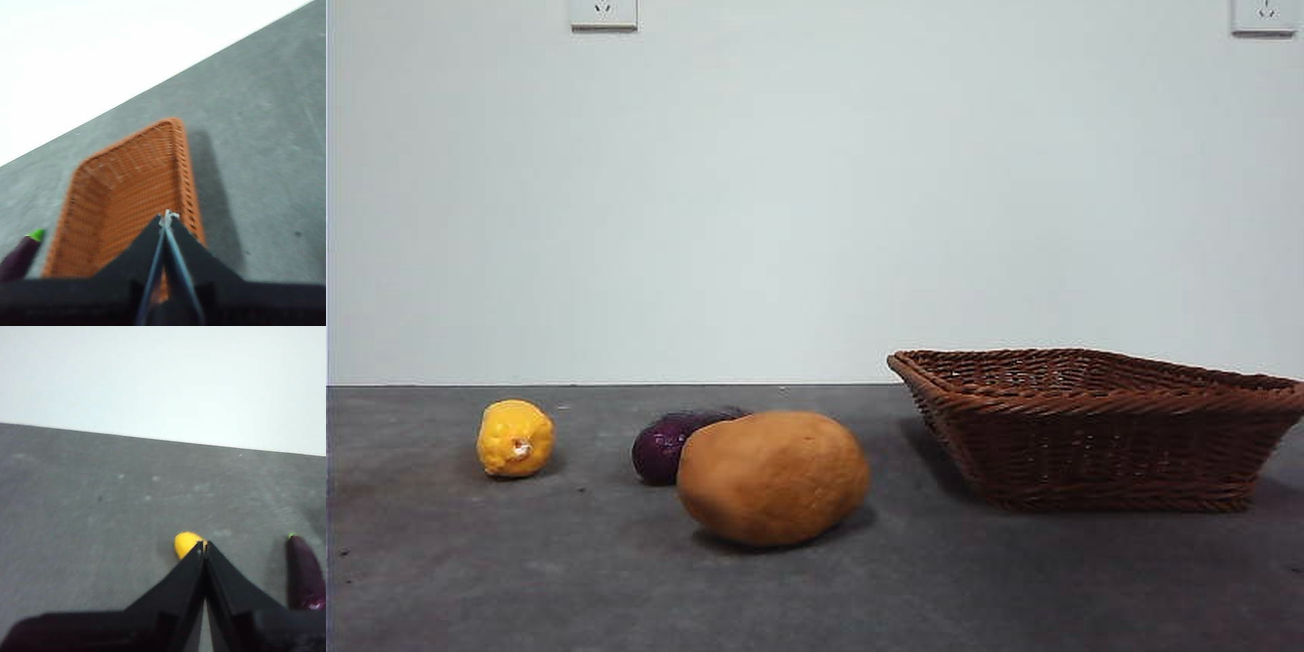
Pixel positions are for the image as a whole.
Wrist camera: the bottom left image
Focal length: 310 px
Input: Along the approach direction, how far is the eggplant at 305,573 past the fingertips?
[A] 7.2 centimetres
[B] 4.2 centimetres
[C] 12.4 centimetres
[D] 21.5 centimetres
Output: [D]
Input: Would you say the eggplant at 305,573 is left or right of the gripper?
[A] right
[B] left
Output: [A]
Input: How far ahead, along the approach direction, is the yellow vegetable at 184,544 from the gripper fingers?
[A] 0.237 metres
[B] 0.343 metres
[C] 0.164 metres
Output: [A]
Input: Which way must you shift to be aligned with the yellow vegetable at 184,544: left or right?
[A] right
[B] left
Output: [B]
